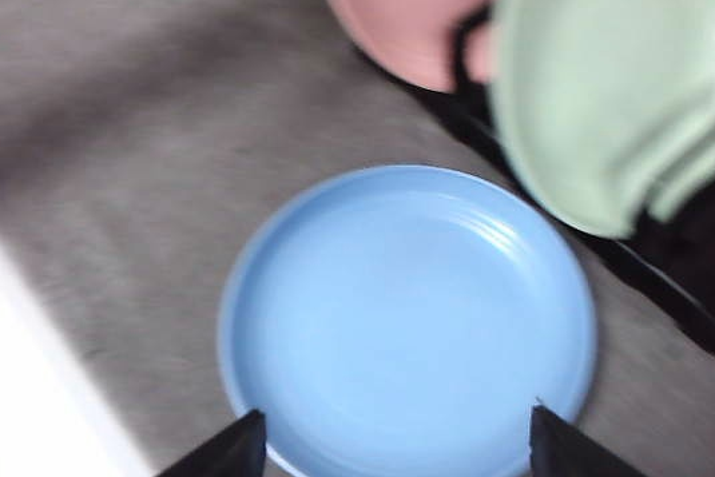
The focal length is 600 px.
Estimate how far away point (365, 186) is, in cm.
36.7
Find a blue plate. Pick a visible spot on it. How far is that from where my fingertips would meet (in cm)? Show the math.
Where the fingertips would meet: pixel (400, 428), depth ≈ 12.3 cm
Blue plate: pixel (406, 306), depth ≈ 35.1 cm
Ahead = object depth - fingertip depth = 35.1 - 12.3 = 22.8 cm
Right of the fingertips ≈ 0.6 cm
Down from the fingertips ≈ -1.6 cm
Distance = √(ahead² + right² + down²) = √(22.8² + 0.6² + (-1.6)²) = 22.9 cm
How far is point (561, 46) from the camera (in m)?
0.327
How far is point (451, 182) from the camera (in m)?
0.366
